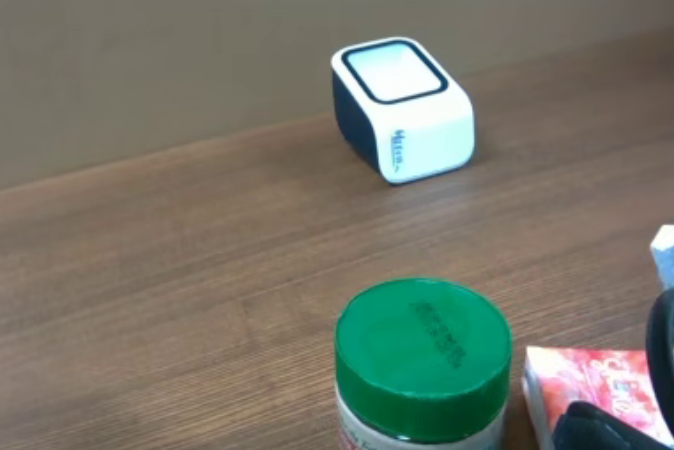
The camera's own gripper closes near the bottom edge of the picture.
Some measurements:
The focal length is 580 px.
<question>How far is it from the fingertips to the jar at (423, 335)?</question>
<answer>134 mm.</answer>
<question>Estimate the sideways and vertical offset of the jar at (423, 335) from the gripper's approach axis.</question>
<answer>Right by 60 mm, down by 56 mm.</answer>
